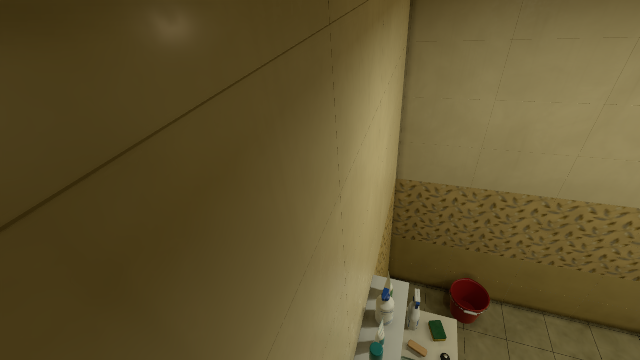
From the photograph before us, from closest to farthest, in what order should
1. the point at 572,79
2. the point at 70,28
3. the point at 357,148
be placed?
the point at 70,28 < the point at 357,148 < the point at 572,79

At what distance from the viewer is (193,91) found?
182 mm

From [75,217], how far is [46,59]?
65 mm

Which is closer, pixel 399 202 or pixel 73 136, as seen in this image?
pixel 73 136

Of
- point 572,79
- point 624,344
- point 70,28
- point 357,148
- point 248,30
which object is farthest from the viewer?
point 624,344

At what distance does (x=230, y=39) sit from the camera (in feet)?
0.68

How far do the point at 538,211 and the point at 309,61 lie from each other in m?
2.10

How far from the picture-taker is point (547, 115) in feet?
4.98

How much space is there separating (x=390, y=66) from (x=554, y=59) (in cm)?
93.3

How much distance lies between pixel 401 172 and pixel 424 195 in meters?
0.25

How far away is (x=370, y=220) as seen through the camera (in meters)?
1.06

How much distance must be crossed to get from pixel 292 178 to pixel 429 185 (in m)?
1.84

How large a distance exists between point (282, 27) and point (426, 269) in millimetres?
2614

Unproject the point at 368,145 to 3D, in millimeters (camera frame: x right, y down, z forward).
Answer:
(137, -97, 817)

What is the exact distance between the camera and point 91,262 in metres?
0.14

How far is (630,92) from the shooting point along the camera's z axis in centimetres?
135.1

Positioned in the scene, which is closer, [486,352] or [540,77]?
[540,77]

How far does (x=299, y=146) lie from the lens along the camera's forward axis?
352 mm

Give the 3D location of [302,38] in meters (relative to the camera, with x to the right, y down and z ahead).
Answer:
(-0.019, -0.157, 0.321)

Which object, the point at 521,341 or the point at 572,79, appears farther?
the point at 521,341

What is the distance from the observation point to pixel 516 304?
2415 mm

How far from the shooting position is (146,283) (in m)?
0.17

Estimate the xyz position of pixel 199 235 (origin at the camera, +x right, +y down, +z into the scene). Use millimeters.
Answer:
(-85, 39, 204)
